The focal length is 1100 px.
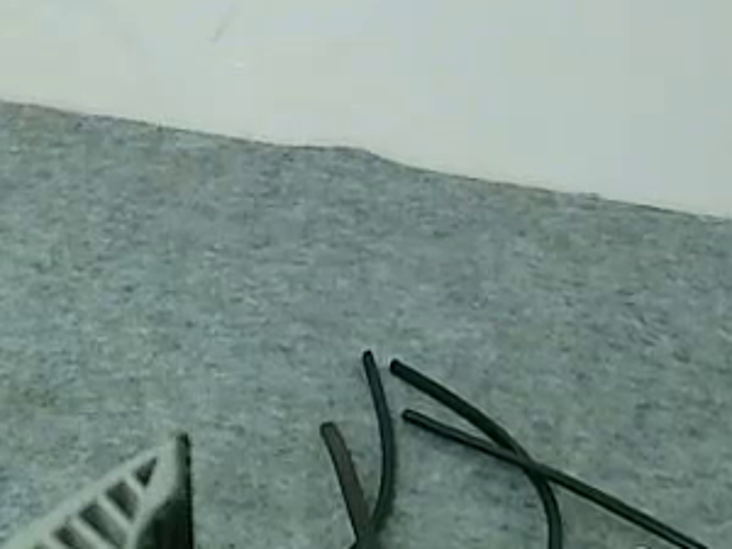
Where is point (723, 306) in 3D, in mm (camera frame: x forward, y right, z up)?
(359, 114, -10)

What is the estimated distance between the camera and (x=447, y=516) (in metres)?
0.286

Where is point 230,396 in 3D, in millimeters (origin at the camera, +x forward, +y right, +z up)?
(311, -39, -35)

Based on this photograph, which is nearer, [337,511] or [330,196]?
[337,511]

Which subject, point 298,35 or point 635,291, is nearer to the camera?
point 635,291

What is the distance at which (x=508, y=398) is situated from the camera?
32.1 centimetres

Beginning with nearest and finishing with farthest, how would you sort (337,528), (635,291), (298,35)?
(337,528) → (635,291) → (298,35)

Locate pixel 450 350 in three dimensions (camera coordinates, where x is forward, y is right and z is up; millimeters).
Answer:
(334, 25, -23)

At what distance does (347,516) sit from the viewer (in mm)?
283

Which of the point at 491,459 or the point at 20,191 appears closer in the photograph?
the point at 491,459

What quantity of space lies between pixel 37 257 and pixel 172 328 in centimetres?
5.6

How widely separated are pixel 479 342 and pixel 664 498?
0.234 ft

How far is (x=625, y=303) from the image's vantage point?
35.6 centimetres

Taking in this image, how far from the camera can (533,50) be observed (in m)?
0.430

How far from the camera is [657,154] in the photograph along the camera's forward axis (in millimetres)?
442

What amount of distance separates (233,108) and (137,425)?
0.202 meters

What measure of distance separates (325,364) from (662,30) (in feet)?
0.637

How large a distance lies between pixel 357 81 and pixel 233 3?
5.9 cm

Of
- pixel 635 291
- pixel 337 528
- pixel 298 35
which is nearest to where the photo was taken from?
pixel 337 528

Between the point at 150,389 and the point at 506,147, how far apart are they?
0.665ft

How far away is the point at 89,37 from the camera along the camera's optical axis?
46.4cm

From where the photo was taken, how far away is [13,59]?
1.564 feet

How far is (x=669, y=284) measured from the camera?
1.197ft
